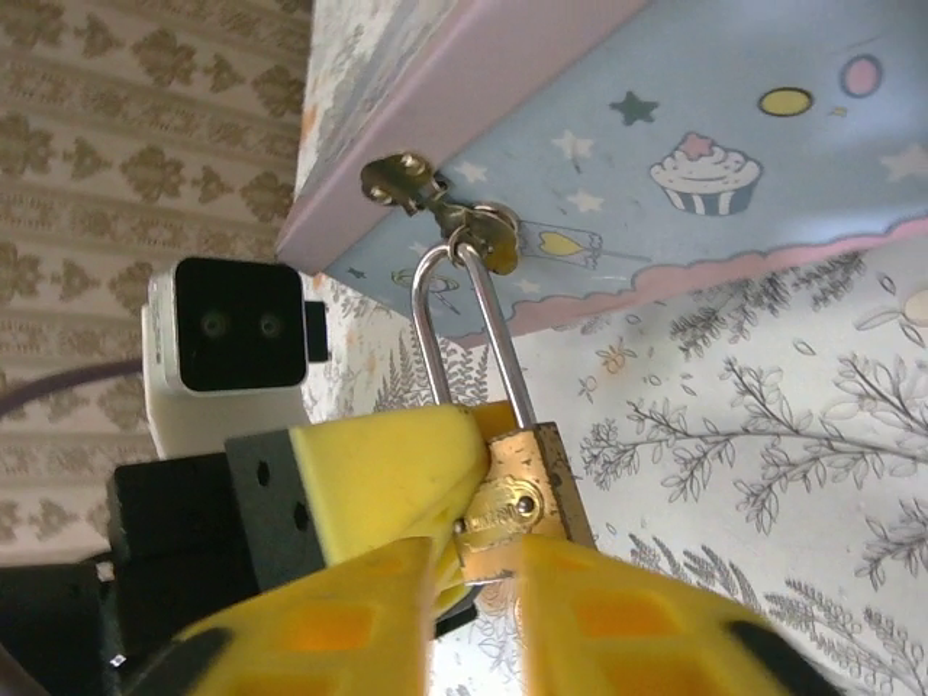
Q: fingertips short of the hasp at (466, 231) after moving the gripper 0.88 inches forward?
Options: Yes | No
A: Yes
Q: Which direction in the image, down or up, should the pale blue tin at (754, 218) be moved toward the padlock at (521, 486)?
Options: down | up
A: down
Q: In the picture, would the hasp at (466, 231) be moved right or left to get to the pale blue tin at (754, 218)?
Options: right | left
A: right
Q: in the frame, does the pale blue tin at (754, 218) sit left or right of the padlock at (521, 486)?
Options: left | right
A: right
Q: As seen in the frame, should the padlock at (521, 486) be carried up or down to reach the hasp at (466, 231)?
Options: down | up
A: up
